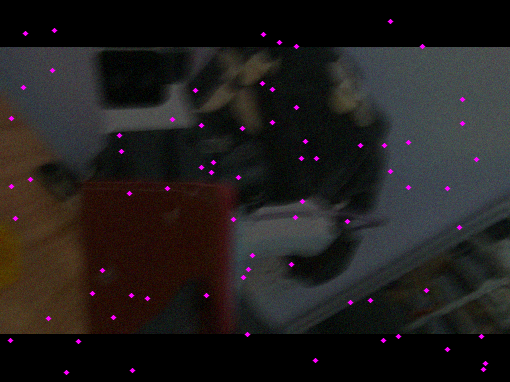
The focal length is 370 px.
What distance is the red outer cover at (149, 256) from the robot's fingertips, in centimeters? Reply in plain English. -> The distance separating the red outer cover at (149, 256) from the fingertips is 3.0 centimeters.
